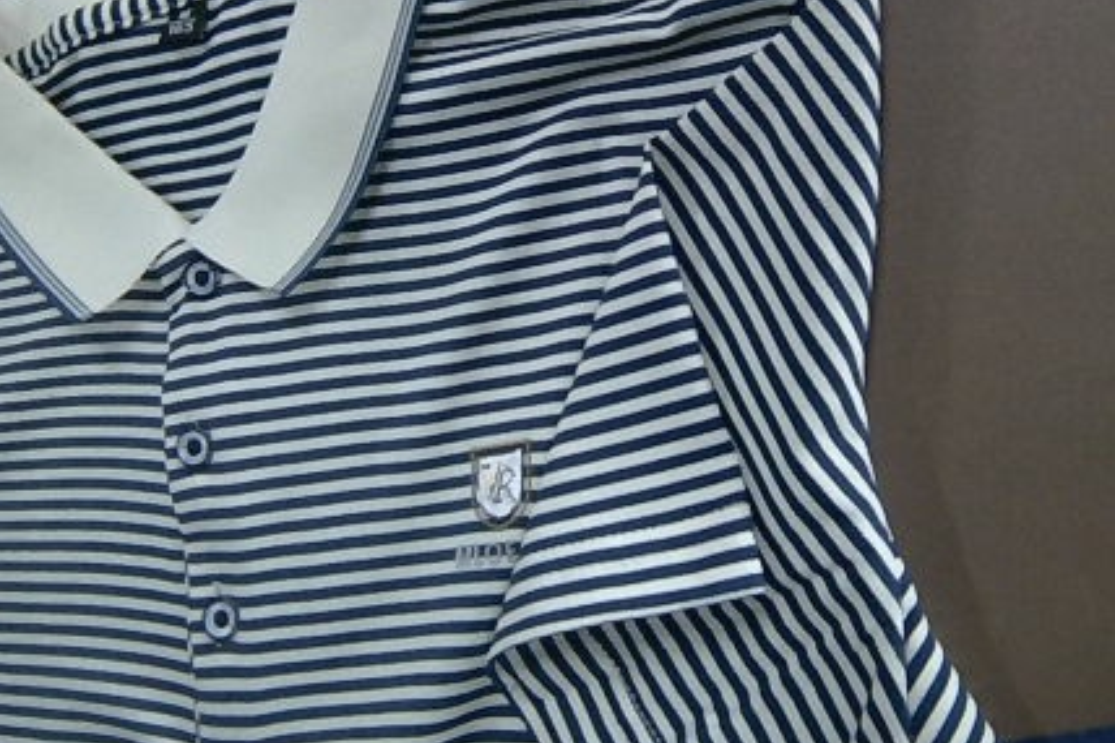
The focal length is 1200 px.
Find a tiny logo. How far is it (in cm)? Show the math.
Location: (496, 467)
Edges: (500, 447), (500, 527)
Size in the image = 527 − 447 = 80 px
Real size ≈ 2.1 cm
Distance from the camera = focal length × real size ÷ size in the image = 1200 × 2.1 ÷ 80 = 31.5 cm
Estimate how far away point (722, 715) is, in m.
0.282
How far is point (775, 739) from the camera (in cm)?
27.7
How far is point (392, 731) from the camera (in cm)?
31.5
